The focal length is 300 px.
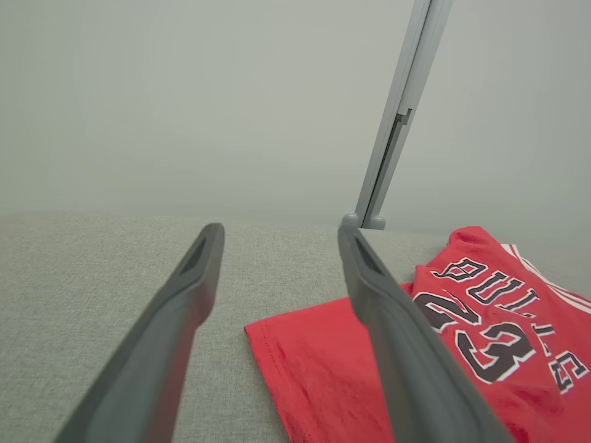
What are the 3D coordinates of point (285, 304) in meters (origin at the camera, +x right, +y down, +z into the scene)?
(-0.009, 0.077, 0.283)

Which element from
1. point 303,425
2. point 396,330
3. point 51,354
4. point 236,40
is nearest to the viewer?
point 396,330

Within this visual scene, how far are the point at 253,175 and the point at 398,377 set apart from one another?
0.66 metres

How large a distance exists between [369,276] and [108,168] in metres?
0.74

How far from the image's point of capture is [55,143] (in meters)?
0.63

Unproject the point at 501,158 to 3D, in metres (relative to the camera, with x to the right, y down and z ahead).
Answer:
(0.495, -0.152, 0.717)

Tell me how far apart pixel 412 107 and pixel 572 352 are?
20.49 inches

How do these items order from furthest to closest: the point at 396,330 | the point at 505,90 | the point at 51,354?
the point at 505,90 > the point at 51,354 > the point at 396,330

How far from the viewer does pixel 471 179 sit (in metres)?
0.74

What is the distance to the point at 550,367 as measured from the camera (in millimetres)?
235

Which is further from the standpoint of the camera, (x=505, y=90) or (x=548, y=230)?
(x=548, y=230)

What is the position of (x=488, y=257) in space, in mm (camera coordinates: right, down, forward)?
(219, 41, 344)

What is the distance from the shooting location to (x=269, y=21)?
0.54 meters

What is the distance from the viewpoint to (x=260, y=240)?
386mm

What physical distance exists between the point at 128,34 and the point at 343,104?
1.429ft

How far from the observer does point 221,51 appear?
0.56m

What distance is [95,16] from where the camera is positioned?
0.52 meters

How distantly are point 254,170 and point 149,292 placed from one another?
1.498 feet

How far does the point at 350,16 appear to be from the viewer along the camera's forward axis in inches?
21.55

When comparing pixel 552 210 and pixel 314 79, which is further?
pixel 552 210

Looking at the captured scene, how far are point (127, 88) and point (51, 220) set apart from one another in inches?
13.46

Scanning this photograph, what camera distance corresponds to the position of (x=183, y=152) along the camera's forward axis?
0.66 meters

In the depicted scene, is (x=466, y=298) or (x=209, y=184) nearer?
(x=466, y=298)
